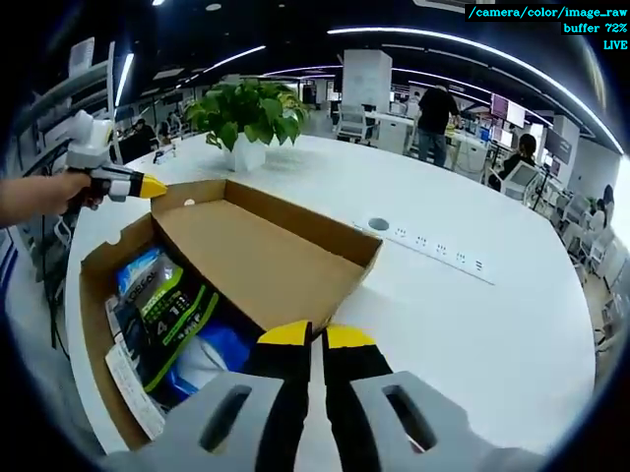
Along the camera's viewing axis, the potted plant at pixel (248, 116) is 18.3 inches out.
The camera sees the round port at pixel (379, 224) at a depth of 15.1 inches.
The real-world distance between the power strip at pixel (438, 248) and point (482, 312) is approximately 5.8 inches.
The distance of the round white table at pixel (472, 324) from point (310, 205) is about 14.7 inches.
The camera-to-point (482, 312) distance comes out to 8.3 inches.
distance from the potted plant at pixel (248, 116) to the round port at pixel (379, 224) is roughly 16.7 inches
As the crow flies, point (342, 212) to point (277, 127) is 12.7 inches.
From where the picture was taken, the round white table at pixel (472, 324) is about 7.9 inches away.
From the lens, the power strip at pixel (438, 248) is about 12.9 inches away.
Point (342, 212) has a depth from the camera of 16.2 inches.
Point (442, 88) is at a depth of 65.5 inches.
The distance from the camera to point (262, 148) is 23.9 inches.
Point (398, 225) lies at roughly 15.0 inches from the camera.
